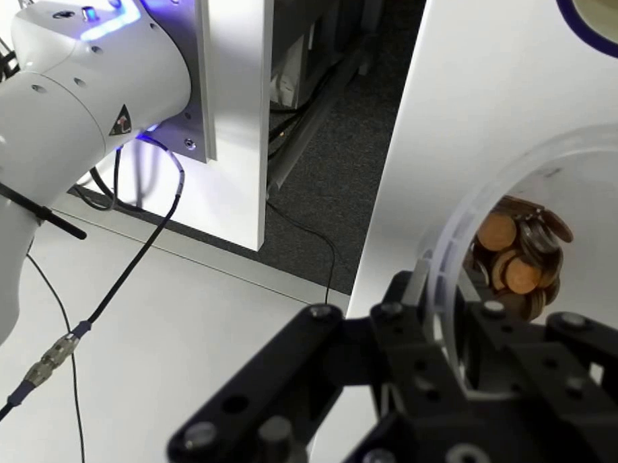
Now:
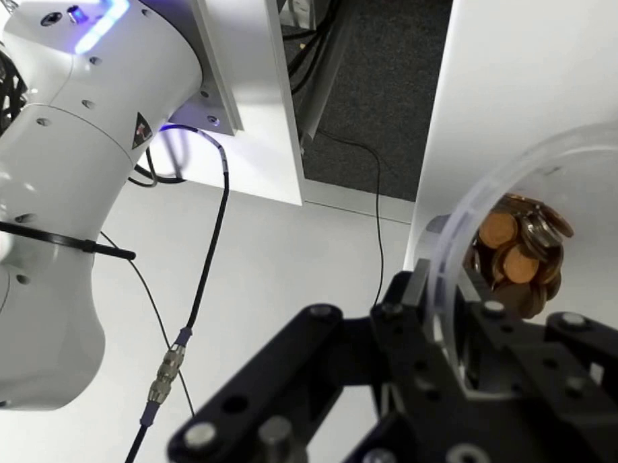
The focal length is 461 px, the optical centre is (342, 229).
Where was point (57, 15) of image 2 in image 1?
[70, 13]
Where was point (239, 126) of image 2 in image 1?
[212, 155]
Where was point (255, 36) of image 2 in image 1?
[248, 67]
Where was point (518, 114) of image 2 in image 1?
[470, 119]
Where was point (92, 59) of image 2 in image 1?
[94, 48]
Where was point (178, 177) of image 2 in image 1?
[138, 206]
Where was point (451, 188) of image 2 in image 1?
[406, 199]
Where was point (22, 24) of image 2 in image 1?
[34, 15]
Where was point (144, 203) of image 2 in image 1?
[86, 261]
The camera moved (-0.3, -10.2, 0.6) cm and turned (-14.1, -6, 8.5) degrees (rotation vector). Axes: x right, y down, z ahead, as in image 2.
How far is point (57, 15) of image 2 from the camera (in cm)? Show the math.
Same point in image 1: (70, 13)
Lens distortion: small
With the camera's turn undone = (70, 13) rotated by (14.1, 6, -8.5) degrees = (58, -80)
Disparity in y = -80 - 15 = -95 px
Pixels from centre = -80 - 229 = -309 px
Depth = (focal length * move down - pixels from centre * move ahead) / disparity = (461 * (-10.2) - (-309) * 0.6) / (-95) = (-4702.2 - (-185.4)) / (-95) = -4516.8 / (-95) = 47.5 cm
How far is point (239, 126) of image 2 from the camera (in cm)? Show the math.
Same point in image 1: (212, 155)
Lens distortion: small
With the camera's turn undone = (212, 155) rotated by (14.1, 6, -8.5) degrees = (237, 53)
Disparity in y = 53 - 126 = -73 px
Pixels from centre = 53 - 229 = -176 px
Depth = (focal length * move down - pixels from centre * move ahead) / disparity = (461 * (-10.2) - (-176) * 0.6) / (-73) = (-4702.2 - (-105.6)) / (-73) = -4596.6 / (-73) = 63.0 cm
